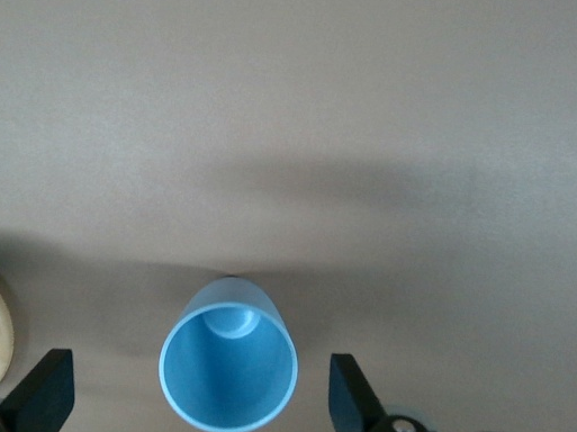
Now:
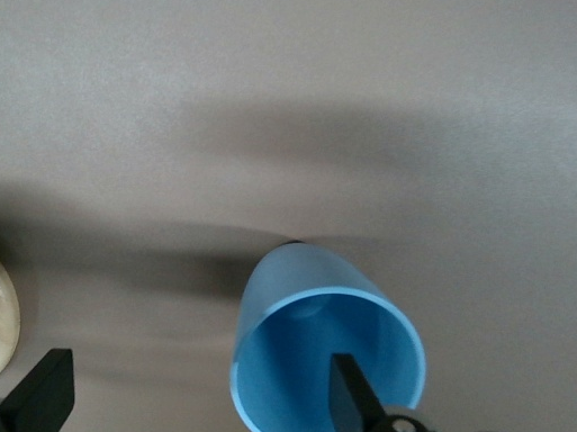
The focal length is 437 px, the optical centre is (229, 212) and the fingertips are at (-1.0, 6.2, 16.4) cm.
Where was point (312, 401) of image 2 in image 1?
[231, 393]
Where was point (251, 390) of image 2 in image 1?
[177, 377]
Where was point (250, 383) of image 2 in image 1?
[176, 370]
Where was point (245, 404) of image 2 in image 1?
[171, 388]
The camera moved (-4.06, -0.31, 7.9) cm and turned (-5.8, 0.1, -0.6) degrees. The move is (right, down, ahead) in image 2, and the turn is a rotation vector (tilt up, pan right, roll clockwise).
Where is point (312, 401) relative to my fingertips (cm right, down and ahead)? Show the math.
Match in image 1: (231, 393)
Lens distortion: small
Without the rotation = (231, 393) rotated by (5.8, -0.1, 0.6) degrees = (229, 343)
Parallax in x = 229 − 312 = -83 px
Pixels from centre = 229 − 229 = 0 px
Depth = (focal length × move right − pixels from centre × move ahead) / parallax = (437 × (-4.06) − 0 × 7.9) / (-83) = (-1774.22 − 0) / (-83) = -1774.22 / (-83) = 21.4 cm
Right of the camera = (x − centre x) × depth / focal length = (312 − 229) × 21.4 / 437 = 4.1 cm
Down from the camera = (y − centre y) × depth / focal length = (401 − 212) × 21.4 / 437 = 9.3 cm
From the fingertips = (right, down, depth) − fingertips = (4.1, 9.3, 21.4) − (-1.0, 6.2, 16.4) = (5.1, 3.1, 5.0) cm
Would the fingertips close on that exact spot? no
